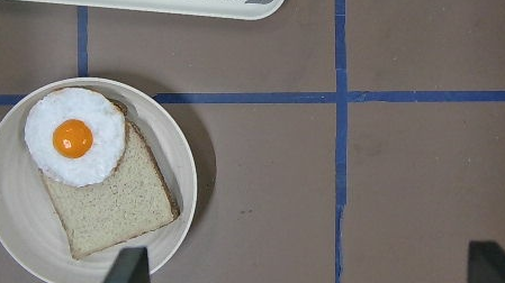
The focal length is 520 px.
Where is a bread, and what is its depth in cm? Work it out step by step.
Position in the image: (110, 212)
Edges: (58, 216), (158, 166)
Span in pixels = √((158 − 58)² + (216 − 166)²) = 112 px
True span ≈ 10.6 cm
Distance = focal length × true span ÷ span in pixels = 520 × 10.6 ÷ 112 = 49.2 cm
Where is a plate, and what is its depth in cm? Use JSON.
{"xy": [23, 218], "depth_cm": 49.4}
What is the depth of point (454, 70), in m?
0.477
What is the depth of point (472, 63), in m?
0.476
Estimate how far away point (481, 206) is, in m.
0.482
